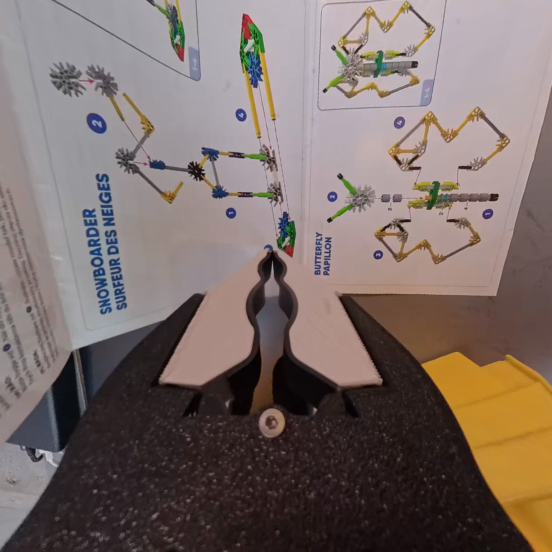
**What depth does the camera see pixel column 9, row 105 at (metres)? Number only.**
0.07

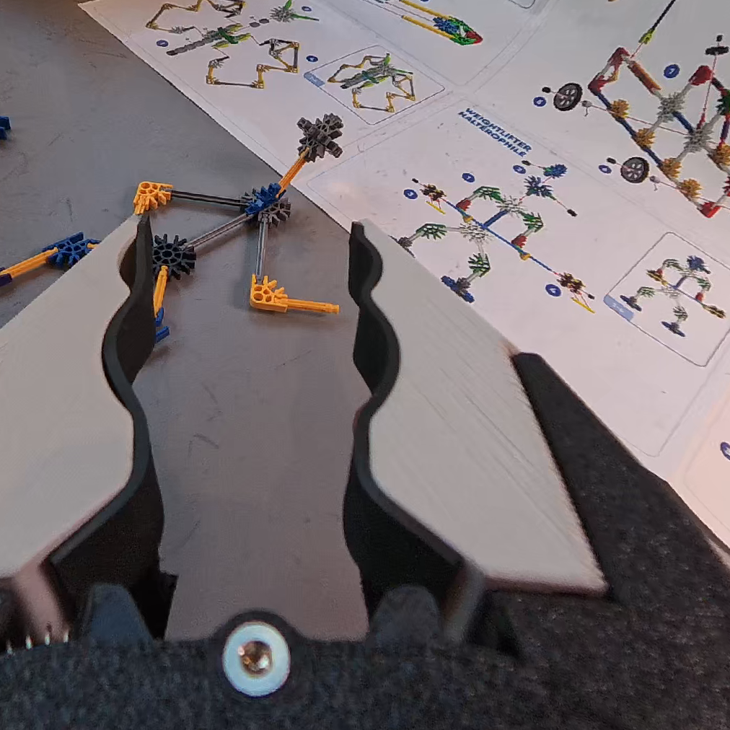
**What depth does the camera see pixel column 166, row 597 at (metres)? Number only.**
0.16

